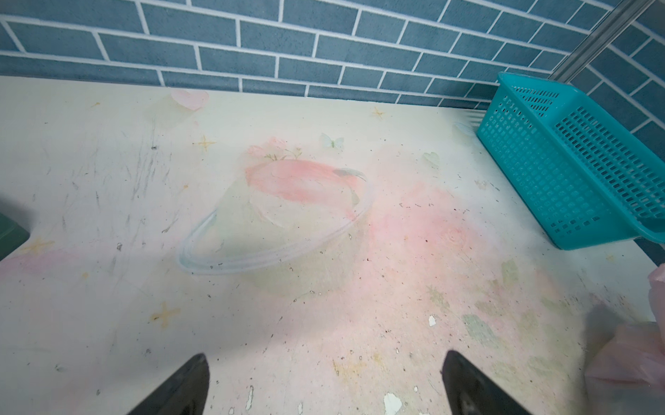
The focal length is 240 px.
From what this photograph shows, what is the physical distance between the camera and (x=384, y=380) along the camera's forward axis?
23.3cm

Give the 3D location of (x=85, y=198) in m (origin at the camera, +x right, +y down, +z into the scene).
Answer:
(-0.270, -0.010, 0.250)

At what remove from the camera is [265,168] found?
340 millimetres

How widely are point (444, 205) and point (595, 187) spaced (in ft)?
0.63

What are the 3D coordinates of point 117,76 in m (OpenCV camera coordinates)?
(-0.335, -0.189, 0.372)

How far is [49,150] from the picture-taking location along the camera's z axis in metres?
0.27

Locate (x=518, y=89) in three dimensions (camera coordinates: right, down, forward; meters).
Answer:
(0.380, -0.224, 0.519)

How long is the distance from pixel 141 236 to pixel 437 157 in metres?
0.48

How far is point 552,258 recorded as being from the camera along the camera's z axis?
40.4 cm

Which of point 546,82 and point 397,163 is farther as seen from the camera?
point 546,82

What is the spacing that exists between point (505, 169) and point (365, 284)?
1.316 feet

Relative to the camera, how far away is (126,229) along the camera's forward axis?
9.62 inches

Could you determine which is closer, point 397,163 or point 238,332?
point 238,332

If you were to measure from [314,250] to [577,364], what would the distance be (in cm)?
37.0

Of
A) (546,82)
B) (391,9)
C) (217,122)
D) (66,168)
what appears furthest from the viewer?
(546,82)

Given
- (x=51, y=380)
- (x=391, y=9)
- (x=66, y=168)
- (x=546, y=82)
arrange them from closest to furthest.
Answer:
(x=51, y=380) < (x=66, y=168) < (x=391, y=9) < (x=546, y=82)

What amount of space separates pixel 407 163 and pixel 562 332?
1.036 feet

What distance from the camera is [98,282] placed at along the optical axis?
21.1 cm

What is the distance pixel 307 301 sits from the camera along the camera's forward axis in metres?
0.26

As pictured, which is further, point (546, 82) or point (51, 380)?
point (546, 82)

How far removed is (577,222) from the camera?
380mm

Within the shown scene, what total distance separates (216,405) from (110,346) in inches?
4.04

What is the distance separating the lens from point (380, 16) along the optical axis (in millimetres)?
417
